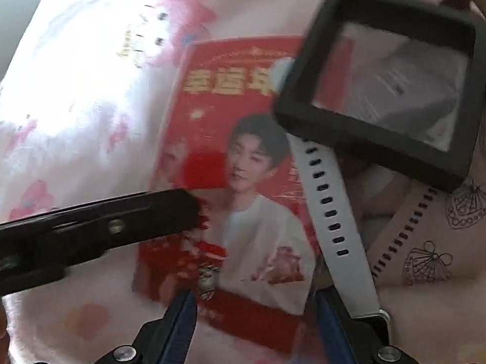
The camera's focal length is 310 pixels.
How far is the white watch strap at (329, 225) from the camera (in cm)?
11.6
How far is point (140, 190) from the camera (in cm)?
17.1
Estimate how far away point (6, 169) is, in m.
0.26
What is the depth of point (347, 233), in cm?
10.6
